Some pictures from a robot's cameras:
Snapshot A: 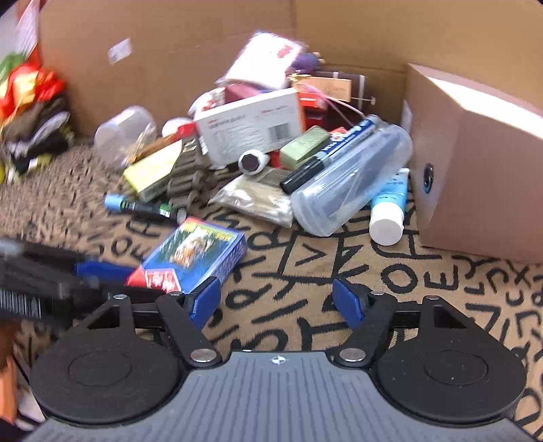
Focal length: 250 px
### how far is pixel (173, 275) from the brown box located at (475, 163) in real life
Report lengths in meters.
Straight line: 0.223 meters.

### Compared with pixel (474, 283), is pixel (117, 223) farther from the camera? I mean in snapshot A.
yes

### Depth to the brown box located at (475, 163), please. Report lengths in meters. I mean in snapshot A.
0.131 meters or so.

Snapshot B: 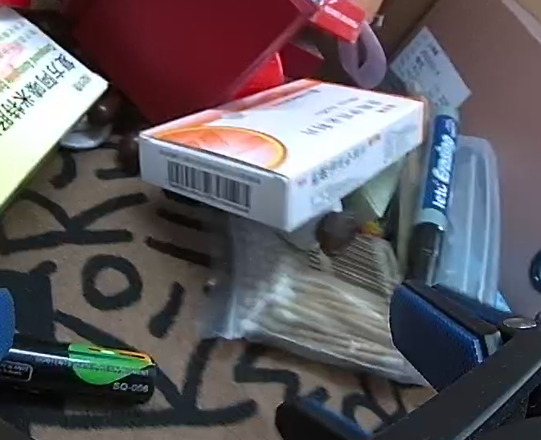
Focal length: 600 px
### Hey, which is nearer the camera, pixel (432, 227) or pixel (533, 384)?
Pixel (533, 384) is closer to the camera.

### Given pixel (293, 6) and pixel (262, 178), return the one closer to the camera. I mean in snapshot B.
Pixel (262, 178) is nearer.

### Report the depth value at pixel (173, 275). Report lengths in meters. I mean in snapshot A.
Pixel (173, 275) sits about 0.164 meters away.

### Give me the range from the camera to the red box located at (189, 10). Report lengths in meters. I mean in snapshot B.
The camera is 0.230 meters from the red box located at (189, 10).

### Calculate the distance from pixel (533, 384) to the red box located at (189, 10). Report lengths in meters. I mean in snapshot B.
approx 0.196 meters

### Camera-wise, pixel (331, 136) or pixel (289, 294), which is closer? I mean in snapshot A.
Closer: pixel (289, 294)

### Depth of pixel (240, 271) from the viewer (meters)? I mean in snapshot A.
Somewhere near 0.188 meters.

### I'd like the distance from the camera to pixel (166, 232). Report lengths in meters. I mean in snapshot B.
Its depth is about 0.233 meters.

